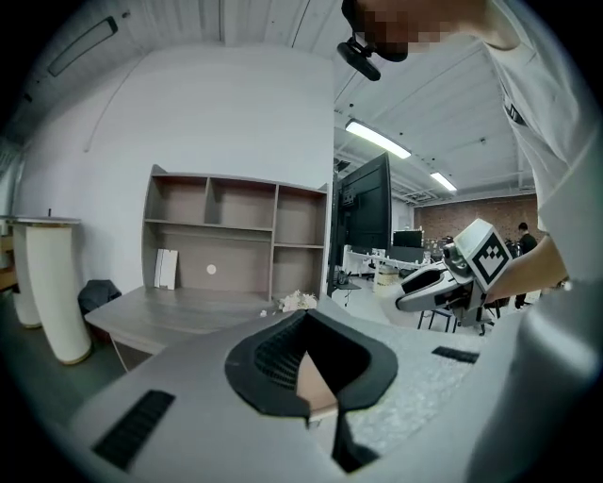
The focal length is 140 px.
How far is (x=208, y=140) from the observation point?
61.3 cm

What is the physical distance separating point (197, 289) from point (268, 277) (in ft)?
1.343

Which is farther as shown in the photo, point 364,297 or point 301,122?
point 364,297

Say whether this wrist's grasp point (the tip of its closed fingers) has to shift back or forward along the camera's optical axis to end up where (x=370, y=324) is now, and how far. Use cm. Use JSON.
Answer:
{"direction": "back", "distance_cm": 2.9}

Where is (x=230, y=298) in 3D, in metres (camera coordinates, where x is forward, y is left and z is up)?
(0.604, 0.342, -0.277)

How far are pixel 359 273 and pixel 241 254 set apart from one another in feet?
13.271

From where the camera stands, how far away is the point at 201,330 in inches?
13.51

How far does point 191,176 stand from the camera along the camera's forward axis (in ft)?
1.668

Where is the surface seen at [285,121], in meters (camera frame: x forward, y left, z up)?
(0.738, 0.105, 0.745)

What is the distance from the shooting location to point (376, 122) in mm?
1751

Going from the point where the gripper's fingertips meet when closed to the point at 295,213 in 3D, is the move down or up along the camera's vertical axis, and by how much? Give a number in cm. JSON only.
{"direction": "up", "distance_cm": 20.0}

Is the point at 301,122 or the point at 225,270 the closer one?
the point at 225,270

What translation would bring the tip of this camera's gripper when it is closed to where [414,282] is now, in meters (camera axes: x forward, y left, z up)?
(0.119, -0.207, -0.029)

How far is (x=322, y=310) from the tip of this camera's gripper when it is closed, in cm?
54.6

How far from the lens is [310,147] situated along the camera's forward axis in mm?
794

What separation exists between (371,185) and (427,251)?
5.909ft

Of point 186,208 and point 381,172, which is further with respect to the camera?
point 381,172

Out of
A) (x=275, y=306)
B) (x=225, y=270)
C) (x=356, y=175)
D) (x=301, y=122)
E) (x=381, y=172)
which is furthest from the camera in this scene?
(x=356, y=175)

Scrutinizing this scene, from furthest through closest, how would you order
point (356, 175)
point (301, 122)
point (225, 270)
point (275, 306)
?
point (356, 175)
point (301, 122)
point (225, 270)
point (275, 306)

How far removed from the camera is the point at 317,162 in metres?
0.813

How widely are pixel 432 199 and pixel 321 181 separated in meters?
5.326

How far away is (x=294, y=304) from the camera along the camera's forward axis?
462 millimetres

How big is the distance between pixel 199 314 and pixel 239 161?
2.442ft

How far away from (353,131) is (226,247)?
6.481 ft

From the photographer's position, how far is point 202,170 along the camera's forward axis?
2.030ft

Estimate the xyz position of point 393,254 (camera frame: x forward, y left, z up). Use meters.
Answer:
(2.413, -1.703, -0.268)

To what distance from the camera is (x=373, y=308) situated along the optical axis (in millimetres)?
2143
